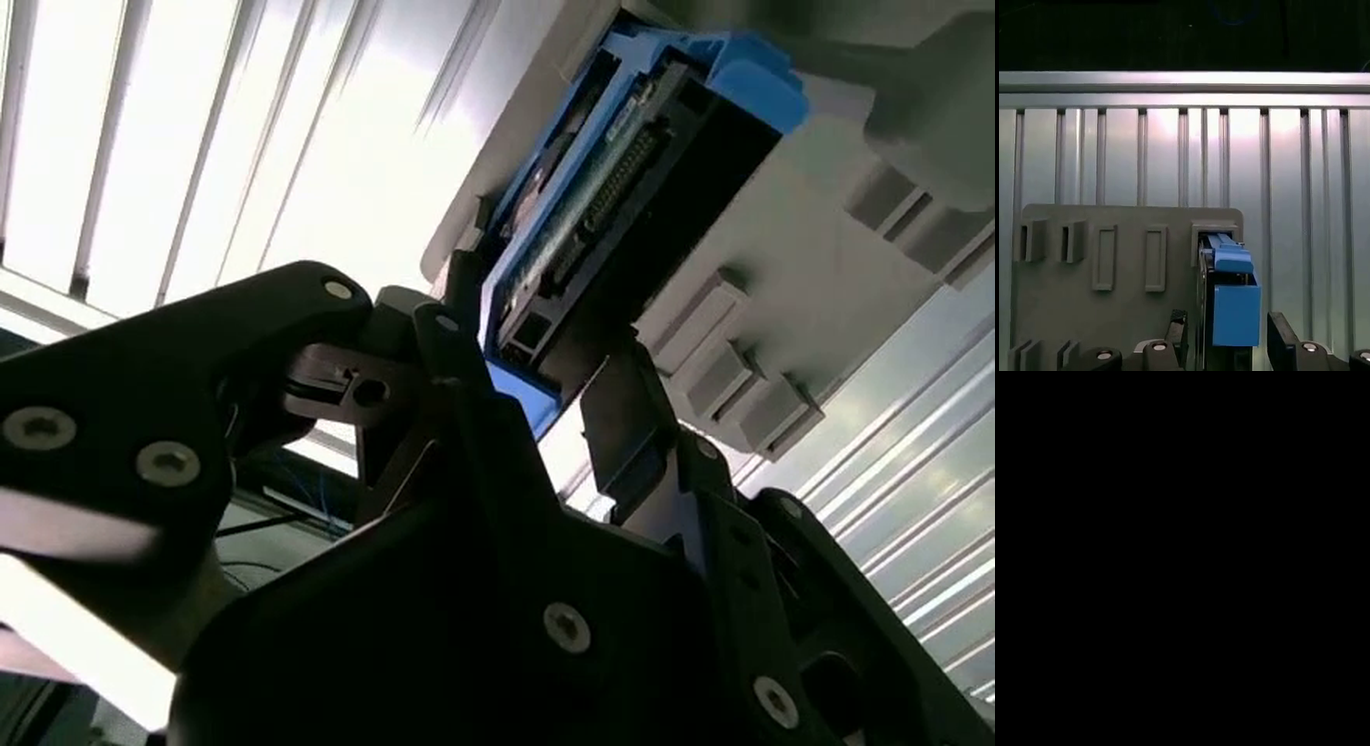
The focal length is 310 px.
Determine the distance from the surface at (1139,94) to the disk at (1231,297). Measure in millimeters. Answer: 227 mm.
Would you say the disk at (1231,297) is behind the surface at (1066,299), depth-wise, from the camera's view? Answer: No.
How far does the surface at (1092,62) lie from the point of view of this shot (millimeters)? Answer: 1143 mm.
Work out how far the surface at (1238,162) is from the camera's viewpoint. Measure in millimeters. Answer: 294 mm.
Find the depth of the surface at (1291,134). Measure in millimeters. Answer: 293 mm.
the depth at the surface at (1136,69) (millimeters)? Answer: 1128 mm.
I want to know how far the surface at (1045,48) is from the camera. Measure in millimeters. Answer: 1160 mm.
